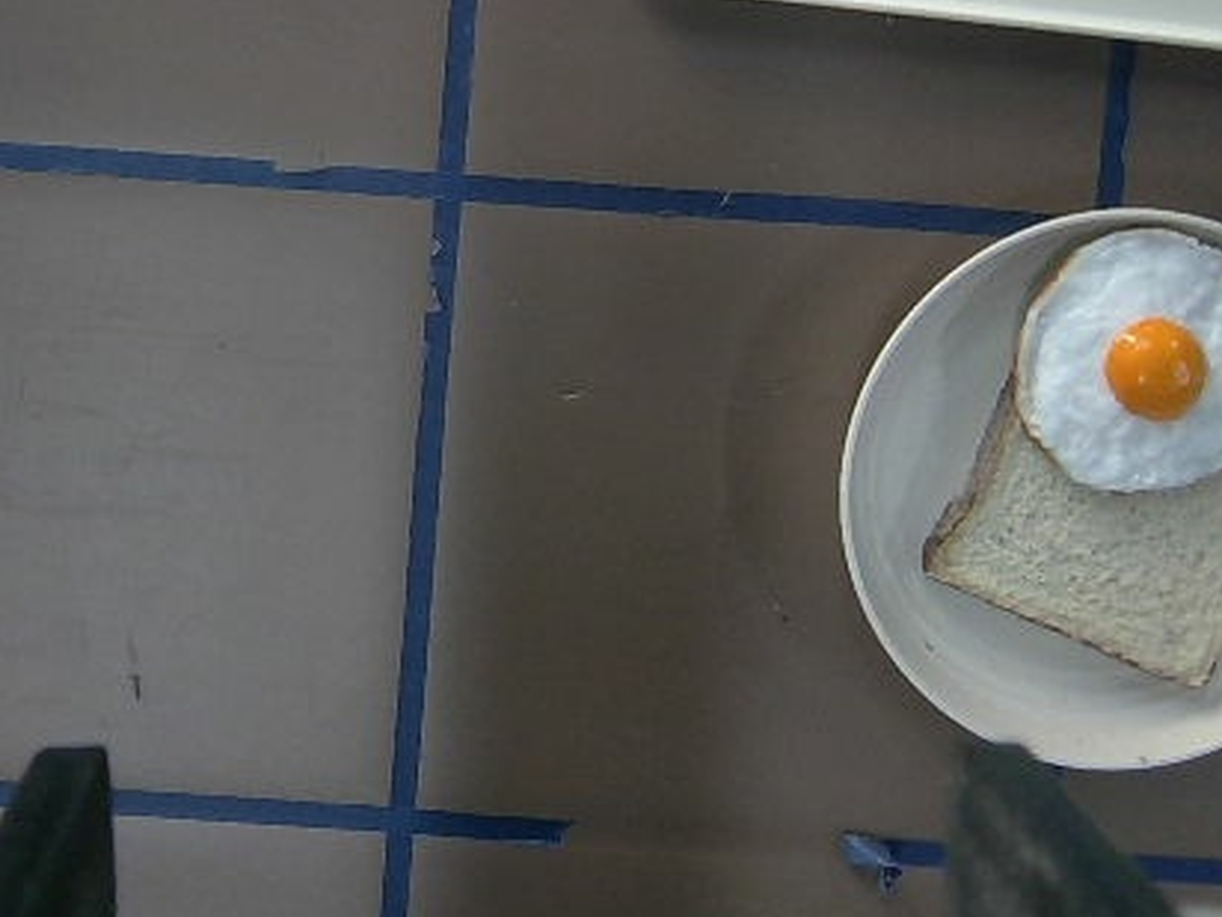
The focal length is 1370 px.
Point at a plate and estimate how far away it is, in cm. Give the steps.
Location: (1001, 675)
Edges: (1095, 212), (1095, 767)
Apparent size = 767 - 212 = 555 px
True size ~ 19.8 cm
Distance = focal length * true size / apparent size = 1370 * 19.8 / 555 = 48.9 cm
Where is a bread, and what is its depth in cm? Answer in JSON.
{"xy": [1137, 577], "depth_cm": 49.0}
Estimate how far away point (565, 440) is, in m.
0.509
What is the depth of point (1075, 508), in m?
0.488
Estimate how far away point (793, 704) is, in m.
0.513
